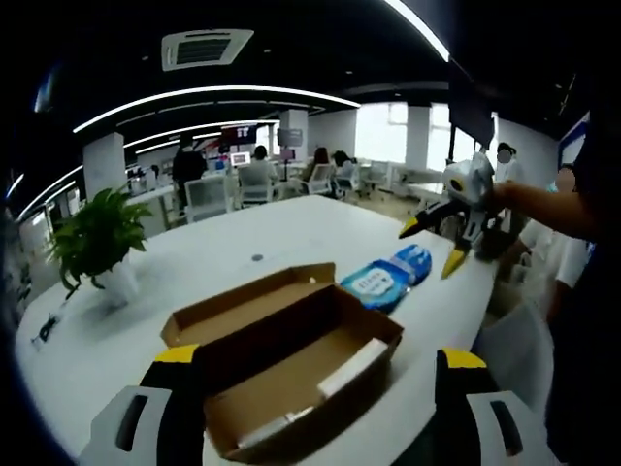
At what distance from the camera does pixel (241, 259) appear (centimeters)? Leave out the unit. 61.5
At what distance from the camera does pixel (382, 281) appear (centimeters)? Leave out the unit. 46.1
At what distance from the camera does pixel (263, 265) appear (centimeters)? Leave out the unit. 58.7
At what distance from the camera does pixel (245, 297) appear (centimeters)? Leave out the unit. 42.3
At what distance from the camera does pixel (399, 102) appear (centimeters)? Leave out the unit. 358.9
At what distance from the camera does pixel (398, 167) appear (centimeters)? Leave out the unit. 419.9
